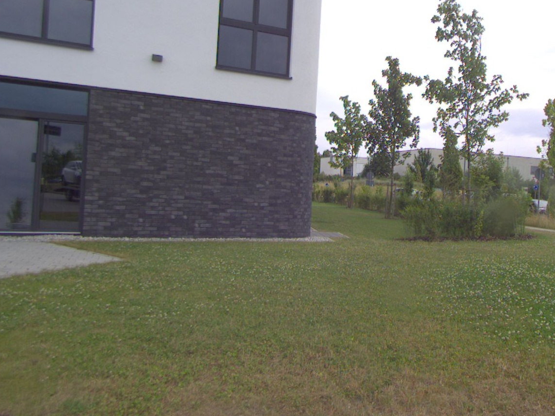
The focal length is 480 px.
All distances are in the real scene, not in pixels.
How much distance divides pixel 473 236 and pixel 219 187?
6.20m

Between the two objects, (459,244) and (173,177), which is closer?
(459,244)

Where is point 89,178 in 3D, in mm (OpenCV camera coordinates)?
(-3675, -573, 10100)

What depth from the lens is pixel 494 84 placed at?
1191cm

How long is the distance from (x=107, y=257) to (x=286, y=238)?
3.99 m

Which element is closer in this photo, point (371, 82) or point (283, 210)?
point (283, 210)

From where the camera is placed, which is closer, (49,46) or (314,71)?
(49,46)

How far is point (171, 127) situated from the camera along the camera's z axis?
410 inches

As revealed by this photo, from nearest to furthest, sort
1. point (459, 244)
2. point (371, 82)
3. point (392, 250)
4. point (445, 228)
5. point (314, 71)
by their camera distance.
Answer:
point (392, 250)
point (459, 244)
point (314, 71)
point (445, 228)
point (371, 82)

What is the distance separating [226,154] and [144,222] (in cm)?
217

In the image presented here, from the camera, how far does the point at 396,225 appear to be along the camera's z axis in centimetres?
1415

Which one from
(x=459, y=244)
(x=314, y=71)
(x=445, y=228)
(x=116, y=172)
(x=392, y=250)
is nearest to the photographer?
(x=392, y=250)

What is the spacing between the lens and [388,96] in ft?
65.6

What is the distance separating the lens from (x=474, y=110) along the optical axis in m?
12.6

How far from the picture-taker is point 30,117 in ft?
32.7

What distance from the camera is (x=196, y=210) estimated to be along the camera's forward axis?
421 inches

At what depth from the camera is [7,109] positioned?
977cm

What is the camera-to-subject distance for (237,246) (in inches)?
356

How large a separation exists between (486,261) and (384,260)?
1.72 m

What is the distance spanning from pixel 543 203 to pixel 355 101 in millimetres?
11561

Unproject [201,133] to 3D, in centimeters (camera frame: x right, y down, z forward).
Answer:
(-161, -155, 1058)

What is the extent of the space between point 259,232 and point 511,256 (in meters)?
5.46

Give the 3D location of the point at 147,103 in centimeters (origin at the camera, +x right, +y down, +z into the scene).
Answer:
(-264, -208, 1025)
